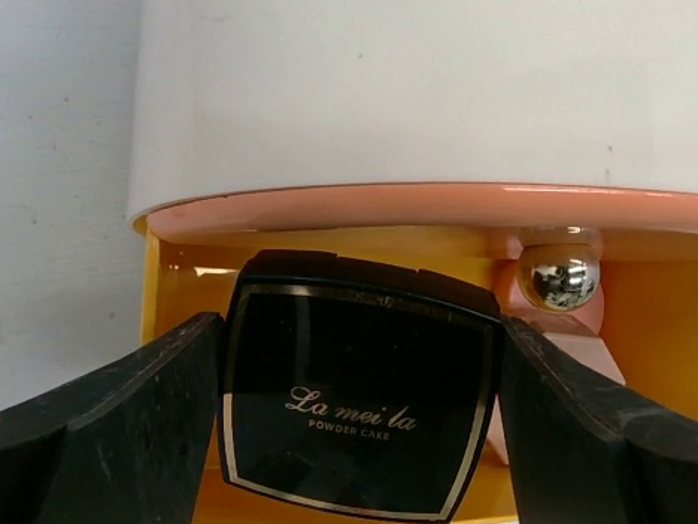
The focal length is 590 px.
Please report how much more distance separates the camera from the surface at (188, 241) than from the surface at (316, 350). Report lengths in inches.
Answer: 1.1 in
Locate the open yellow plastic drawer and estimate the distance from the camera (inches).
Answer: (667, 348), 9.7 in
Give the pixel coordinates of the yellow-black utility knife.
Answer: Not in frame
